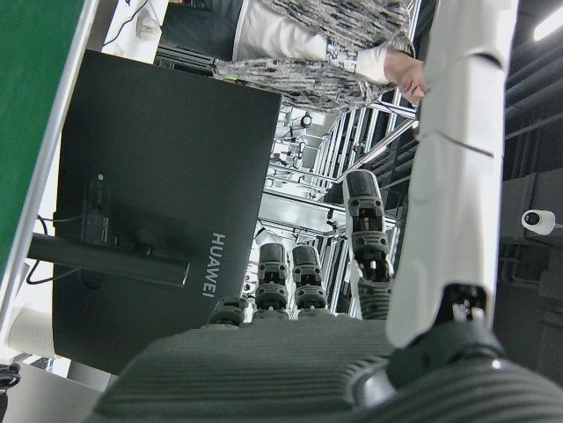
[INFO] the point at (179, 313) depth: 25.7 inches
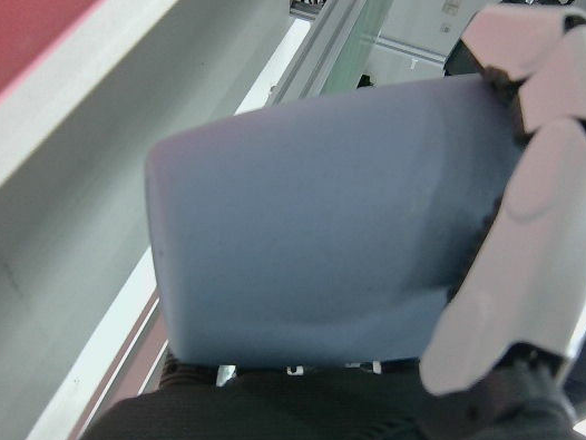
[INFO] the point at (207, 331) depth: 4.2 inches
